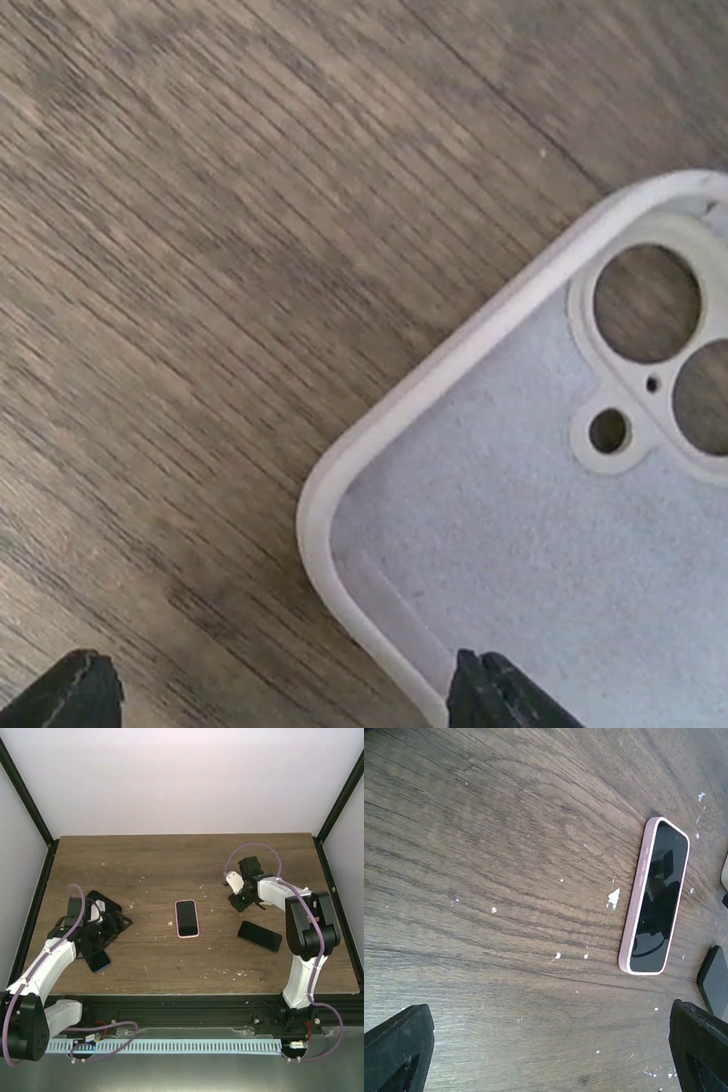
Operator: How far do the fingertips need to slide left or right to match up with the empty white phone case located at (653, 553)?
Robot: Something like 2 inches to the right.
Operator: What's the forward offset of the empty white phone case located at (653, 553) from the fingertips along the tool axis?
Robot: 1 inch more.
